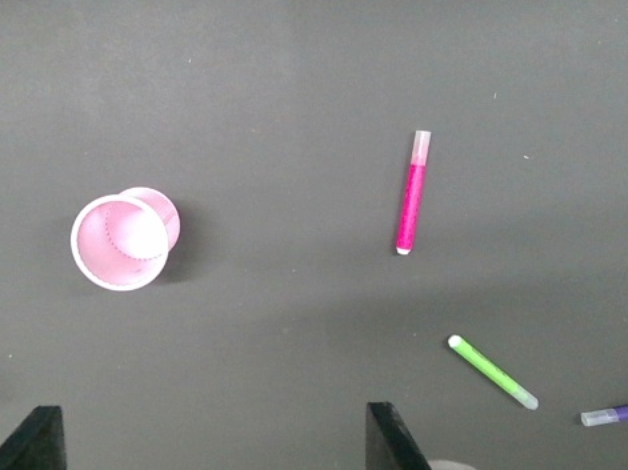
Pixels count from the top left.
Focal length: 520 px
whats the distance to the pink cup at column 126, row 233 from the gripper fingers Answer: Approx. 422 millimeters
